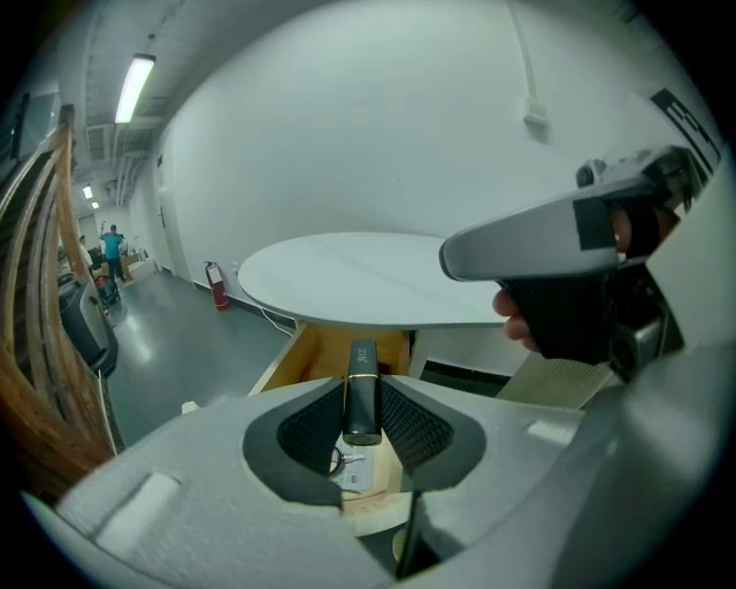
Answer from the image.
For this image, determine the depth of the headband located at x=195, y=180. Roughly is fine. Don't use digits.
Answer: Headband not found.
I'm trying to figure out if the tube located at x=362, y=395 or pixel x=470, y=362 is closer to the camera. Which?
Answer: The tube located at x=362, y=395.
